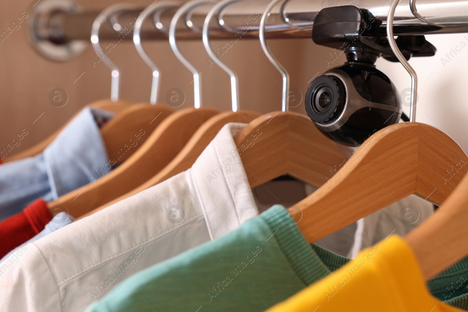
Of the wooden hanger at pixel (188, 151) and the black camera body at pixel (358, 78), the one farther from the camera is the wooden hanger.
Between the metal hanger hook at pixel (98, 47) and the white shirt collar at pixel (223, 183), the greater distance from the camera belongs to the metal hanger hook.
The depth at the camera mounting clip at pixel (362, 36) is 0.343 metres.
